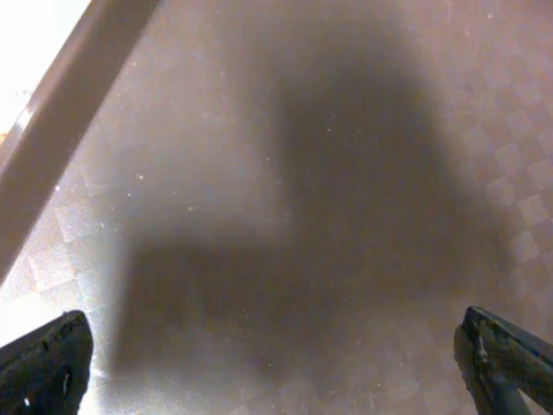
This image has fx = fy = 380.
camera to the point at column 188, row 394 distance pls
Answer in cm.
13.0
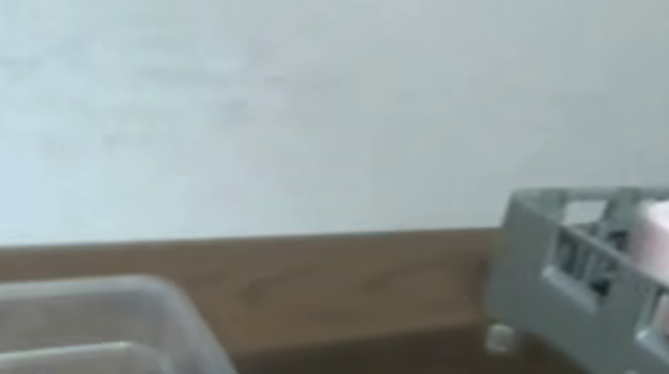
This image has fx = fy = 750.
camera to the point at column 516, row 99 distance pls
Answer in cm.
76.5
